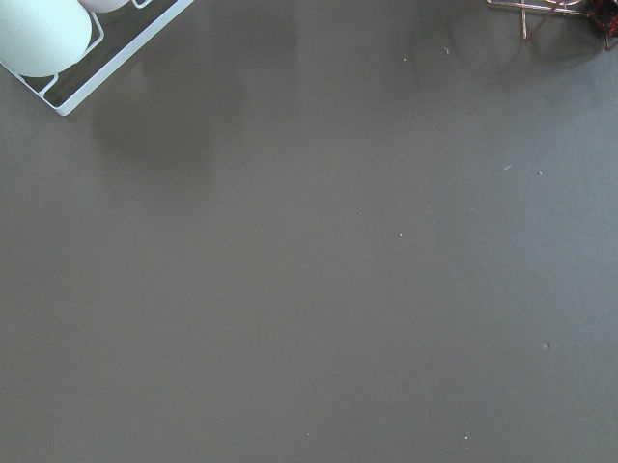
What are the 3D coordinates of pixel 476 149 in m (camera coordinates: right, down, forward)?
(0.162, -0.083, 0.435)

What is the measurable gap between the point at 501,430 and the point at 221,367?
242mm

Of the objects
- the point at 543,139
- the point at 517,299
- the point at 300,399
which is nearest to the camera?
the point at 300,399

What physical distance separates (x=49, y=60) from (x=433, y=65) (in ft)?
1.125

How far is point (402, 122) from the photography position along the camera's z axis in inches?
17.23

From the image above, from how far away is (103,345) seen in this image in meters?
0.378

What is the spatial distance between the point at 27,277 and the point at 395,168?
342 mm

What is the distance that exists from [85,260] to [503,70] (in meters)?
0.441

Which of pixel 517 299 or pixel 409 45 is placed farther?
pixel 409 45

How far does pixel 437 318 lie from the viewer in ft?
1.300

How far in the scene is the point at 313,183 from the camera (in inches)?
16.49

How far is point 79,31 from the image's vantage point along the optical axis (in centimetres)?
34.2

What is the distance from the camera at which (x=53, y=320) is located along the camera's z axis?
38.0 centimetres

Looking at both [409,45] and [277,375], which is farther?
[409,45]

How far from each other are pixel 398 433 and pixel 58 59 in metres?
0.399

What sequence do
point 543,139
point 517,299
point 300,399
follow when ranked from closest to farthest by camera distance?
point 300,399
point 517,299
point 543,139

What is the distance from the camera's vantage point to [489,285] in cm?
40.5

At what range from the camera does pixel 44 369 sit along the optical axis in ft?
1.217

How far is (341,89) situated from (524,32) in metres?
0.206

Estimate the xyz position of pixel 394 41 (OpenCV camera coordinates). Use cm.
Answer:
(8.7, -19.6, 45.7)

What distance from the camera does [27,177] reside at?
0.407 metres

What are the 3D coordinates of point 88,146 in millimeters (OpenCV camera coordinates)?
(-205, -82, 416)

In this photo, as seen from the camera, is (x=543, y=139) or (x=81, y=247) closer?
(x=81, y=247)
